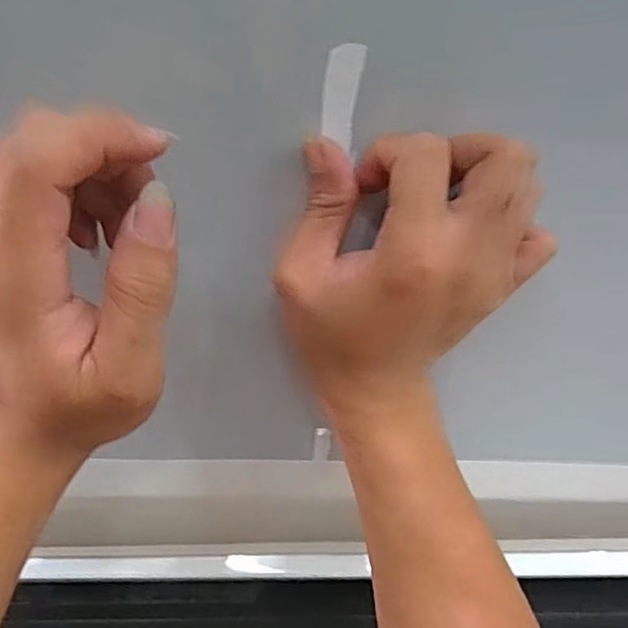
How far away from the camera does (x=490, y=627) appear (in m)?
0.250

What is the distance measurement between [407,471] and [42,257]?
0.177m

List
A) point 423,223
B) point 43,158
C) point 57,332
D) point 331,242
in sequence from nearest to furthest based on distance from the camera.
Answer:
point 43,158, point 57,332, point 423,223, point 331,242

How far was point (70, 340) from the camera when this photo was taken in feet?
0.612

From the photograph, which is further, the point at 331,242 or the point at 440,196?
the point at 331,242

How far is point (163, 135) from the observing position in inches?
7.31

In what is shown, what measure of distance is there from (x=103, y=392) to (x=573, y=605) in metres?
0.630

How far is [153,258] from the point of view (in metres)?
0.187

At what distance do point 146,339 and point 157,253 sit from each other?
0.029 metres

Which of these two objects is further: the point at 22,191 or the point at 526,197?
the point at 526,197

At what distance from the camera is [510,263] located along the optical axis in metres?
0.251

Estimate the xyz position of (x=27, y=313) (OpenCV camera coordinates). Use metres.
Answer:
(-0.089, 0.000, 0.178)

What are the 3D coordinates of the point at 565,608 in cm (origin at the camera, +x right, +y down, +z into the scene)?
(27.4, 32.0, 62.3)

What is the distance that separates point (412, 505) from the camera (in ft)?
0.849

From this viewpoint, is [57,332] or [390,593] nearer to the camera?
[57,332]

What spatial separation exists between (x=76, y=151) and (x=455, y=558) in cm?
22.1

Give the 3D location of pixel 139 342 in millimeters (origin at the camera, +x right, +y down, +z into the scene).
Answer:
(-58, 10, 191)

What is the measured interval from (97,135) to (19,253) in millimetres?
42

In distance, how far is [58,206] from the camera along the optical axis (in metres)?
0.170

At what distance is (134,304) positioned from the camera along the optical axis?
186 mm

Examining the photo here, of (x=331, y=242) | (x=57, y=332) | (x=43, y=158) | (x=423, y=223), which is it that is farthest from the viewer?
(x=331, y=242)

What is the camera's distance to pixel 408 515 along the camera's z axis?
258 millimetres

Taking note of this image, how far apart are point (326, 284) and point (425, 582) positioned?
0.461 feet
